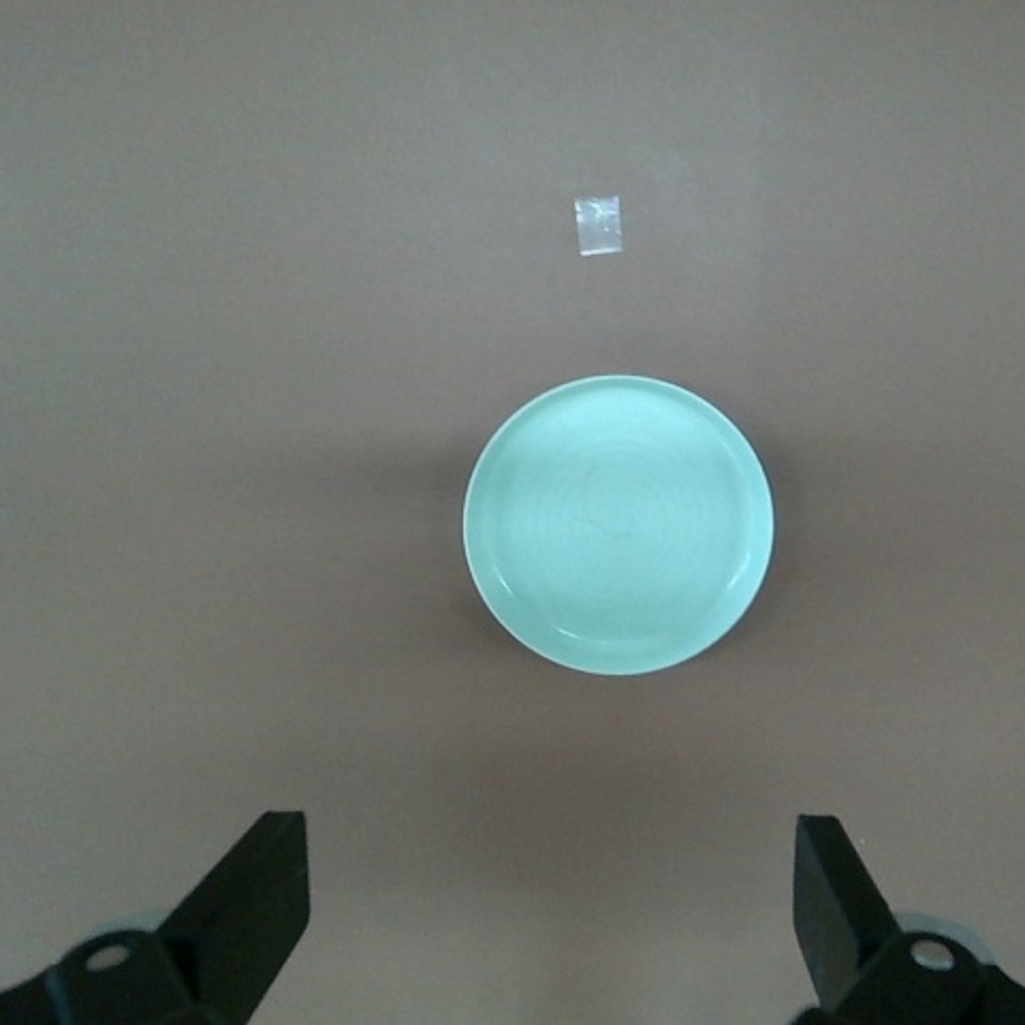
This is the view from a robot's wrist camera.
Input: Can you estimate how wide the green plate at (616,511) actually is in m?
Output: 0.183
